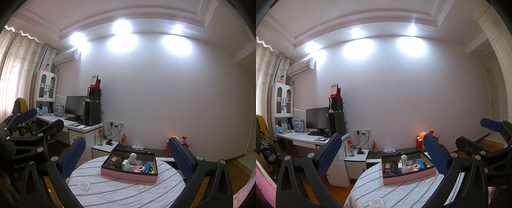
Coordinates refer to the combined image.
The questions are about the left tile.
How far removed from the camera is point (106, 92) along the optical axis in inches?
66.28

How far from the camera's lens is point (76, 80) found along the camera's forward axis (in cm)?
185.3

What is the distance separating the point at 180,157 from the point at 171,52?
186.6cm

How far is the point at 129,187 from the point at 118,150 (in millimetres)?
312

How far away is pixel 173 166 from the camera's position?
3.520ft

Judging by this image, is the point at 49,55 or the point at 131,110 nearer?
the point at 131,110

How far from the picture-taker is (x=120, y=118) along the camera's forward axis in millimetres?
1628

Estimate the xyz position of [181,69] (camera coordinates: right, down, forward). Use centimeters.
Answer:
(93.2, -68.0, 138.8)

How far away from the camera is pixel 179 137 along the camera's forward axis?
4.620 ft

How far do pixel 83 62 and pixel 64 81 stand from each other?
0.664 meters

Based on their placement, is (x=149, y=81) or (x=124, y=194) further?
(x=149, y=81)

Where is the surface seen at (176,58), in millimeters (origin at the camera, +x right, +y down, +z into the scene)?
(886, -889, 1396)

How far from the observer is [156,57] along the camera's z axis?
1.481 meters

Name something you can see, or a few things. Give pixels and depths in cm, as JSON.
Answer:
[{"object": "monitor", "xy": [74, 105], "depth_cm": 165.0}, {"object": "desk", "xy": [75, 126], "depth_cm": 124.5}, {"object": "air conditioner", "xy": [67, 56], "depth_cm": 176.4}, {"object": "plain white wall", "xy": [168, 96], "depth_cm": 145.2}, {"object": "white cabinet", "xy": [46, 85], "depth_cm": 170.2}]

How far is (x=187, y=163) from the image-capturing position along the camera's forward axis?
0.069 meters

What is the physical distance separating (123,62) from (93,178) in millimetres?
1715

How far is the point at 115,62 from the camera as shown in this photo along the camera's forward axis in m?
1.648

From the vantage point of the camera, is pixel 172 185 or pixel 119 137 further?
pixel 119 137
